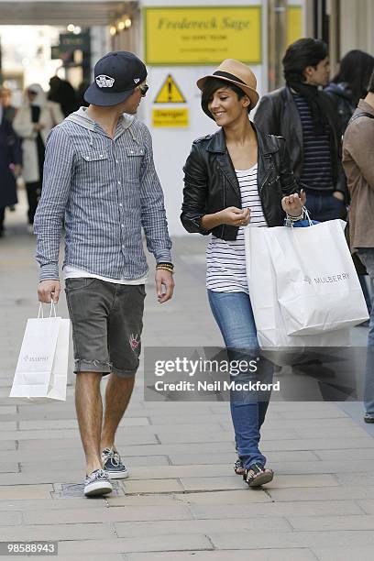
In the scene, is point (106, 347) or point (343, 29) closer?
point (106, 347)

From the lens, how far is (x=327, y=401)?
7570 millimetres

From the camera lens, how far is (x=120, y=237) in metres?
5.64

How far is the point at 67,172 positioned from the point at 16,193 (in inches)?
514

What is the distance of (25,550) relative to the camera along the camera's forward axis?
4758 mm

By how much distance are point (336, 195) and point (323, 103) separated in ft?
1.91

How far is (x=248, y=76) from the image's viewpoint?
19.1ft

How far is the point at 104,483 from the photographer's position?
545 cm

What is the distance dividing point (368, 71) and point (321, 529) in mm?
5367

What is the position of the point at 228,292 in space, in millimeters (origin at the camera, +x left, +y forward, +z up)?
(-178, 5754, -53)

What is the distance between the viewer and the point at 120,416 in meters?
5.89

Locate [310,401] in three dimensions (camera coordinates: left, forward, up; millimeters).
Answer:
(-690, 7551, -680)

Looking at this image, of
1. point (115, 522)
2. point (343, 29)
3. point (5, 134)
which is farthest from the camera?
point (5, 134)

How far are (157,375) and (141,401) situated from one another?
3.00 feet

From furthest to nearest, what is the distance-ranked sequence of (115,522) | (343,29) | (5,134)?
(5,134) → (343,29) → (115,522)

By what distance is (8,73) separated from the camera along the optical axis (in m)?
59.3

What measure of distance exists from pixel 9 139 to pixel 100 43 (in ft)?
50.0

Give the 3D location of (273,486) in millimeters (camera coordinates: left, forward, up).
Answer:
(-366, 5699, -869)

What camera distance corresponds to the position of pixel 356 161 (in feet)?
22.0

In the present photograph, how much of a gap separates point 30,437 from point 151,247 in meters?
1.39

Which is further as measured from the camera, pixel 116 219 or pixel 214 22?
pixel 214 22

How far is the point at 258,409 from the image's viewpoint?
5848 millimetres
